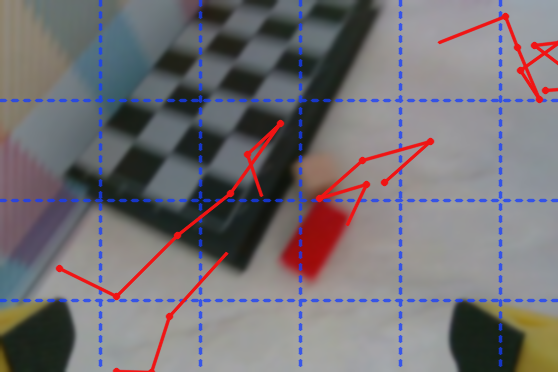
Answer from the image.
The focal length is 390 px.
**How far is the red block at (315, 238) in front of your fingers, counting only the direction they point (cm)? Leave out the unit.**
18.5

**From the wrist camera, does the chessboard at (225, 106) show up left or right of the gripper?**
left

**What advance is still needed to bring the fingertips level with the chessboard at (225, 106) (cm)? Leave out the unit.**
28.3

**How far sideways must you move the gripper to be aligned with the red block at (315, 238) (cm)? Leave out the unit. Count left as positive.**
-4.5

